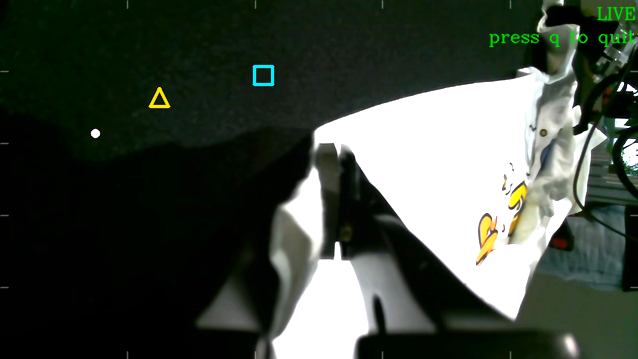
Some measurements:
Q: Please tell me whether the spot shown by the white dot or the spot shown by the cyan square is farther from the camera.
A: The spot shown by the cyan square.
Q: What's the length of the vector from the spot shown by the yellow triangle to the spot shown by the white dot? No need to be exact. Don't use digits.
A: Nineteen millimetres.
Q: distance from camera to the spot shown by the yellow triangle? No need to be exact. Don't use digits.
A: Eighty-two millimetres.
